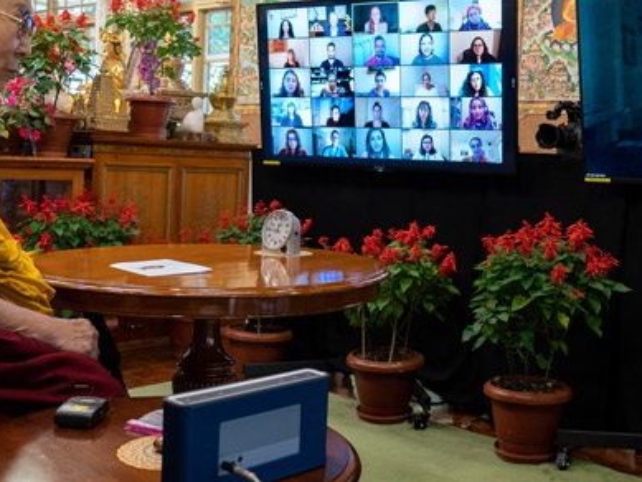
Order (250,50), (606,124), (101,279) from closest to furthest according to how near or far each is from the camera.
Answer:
(101,279)
(606,124)
(250,50)

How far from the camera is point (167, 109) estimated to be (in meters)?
4.52

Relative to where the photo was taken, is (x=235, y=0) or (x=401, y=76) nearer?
(x=401, y=76)

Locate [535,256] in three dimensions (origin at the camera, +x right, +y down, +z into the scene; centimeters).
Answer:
(79, 6, 327)

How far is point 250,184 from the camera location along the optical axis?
500 cm

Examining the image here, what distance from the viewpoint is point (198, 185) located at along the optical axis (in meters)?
4.72

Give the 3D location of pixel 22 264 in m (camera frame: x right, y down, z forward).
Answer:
(-0.59, 0.05, 1.78)

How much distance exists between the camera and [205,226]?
4.76 m

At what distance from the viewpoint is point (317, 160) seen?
4445 millimetres

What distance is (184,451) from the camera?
1049 mm

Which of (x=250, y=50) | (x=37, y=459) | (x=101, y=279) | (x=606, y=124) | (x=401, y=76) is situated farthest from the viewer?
(x=250, y=50)

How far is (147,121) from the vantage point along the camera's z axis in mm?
4492

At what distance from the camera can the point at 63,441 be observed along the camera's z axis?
1339 mm

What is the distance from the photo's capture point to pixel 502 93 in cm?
375

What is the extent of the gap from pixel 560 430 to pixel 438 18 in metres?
1.80

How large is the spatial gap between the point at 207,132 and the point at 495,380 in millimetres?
2314

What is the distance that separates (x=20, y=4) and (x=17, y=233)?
8.55 feet

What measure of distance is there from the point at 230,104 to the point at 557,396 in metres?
2.64

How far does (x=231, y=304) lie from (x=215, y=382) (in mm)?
693

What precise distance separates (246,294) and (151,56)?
308 cm

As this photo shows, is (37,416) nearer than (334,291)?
Yes

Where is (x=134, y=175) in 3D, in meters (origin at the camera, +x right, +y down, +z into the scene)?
(-0.91, -0.32, 4.41)

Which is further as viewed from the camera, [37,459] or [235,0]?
[235,0]
